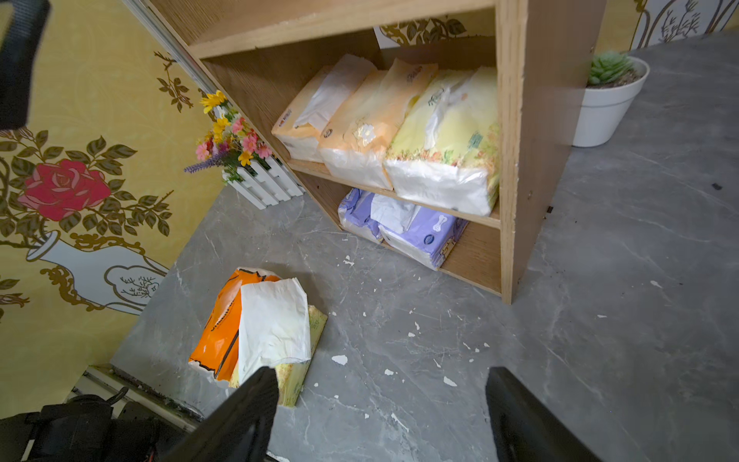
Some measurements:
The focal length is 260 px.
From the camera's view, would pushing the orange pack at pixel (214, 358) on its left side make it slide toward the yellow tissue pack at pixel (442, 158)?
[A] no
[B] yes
B

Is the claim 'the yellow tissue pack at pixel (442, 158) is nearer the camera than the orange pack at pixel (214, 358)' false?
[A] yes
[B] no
B

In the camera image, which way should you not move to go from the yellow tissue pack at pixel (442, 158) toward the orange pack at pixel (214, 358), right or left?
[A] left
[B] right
B

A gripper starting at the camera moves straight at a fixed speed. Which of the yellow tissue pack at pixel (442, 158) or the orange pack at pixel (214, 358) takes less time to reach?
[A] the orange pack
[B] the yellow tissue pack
B

